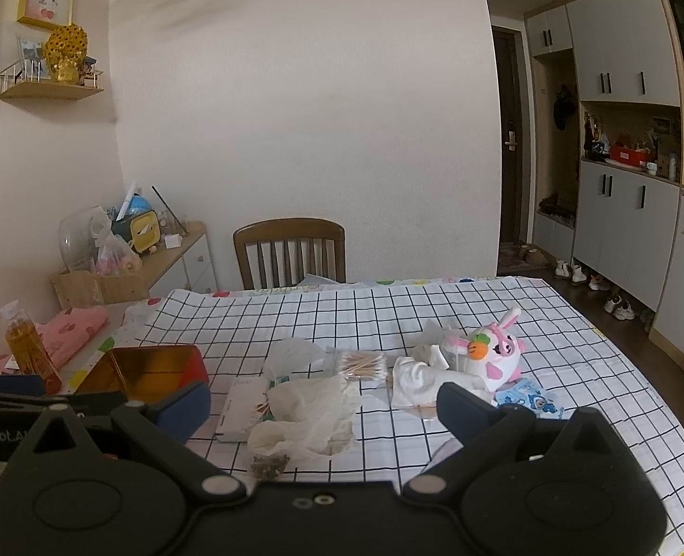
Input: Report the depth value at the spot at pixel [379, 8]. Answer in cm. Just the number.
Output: 109.7
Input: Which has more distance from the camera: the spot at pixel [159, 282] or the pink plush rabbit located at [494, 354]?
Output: spot at pixel [159, 282]
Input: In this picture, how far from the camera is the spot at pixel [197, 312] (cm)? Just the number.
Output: 72.1
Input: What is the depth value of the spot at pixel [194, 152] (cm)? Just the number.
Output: 126.8
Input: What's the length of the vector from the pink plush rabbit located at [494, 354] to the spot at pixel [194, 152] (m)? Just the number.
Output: 1.309
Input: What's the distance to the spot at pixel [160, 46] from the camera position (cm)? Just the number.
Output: 107.3
